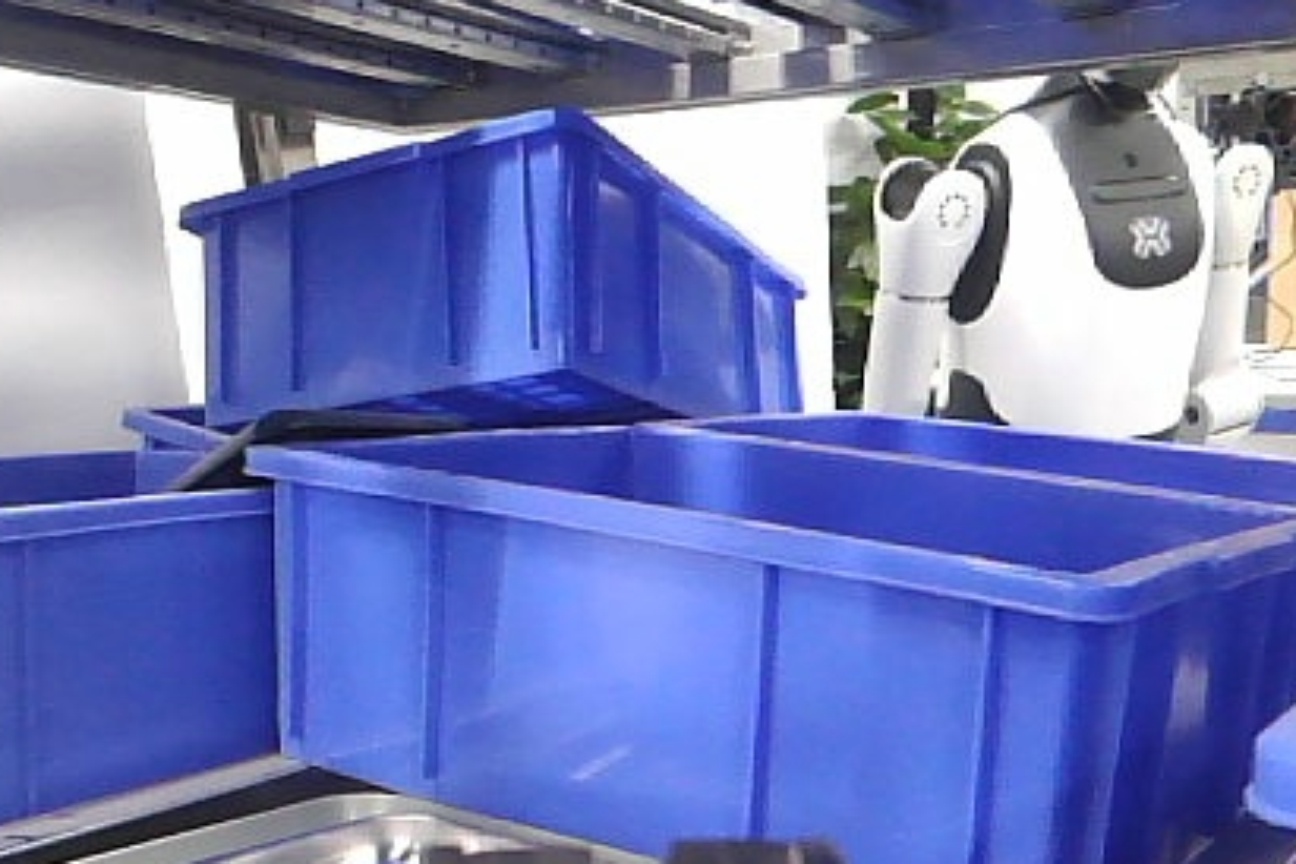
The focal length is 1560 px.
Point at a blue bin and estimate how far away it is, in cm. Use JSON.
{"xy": [493, 275], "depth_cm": 109.5}
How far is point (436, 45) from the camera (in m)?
1.279
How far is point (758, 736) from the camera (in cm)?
66.0
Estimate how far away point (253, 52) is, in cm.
134.1
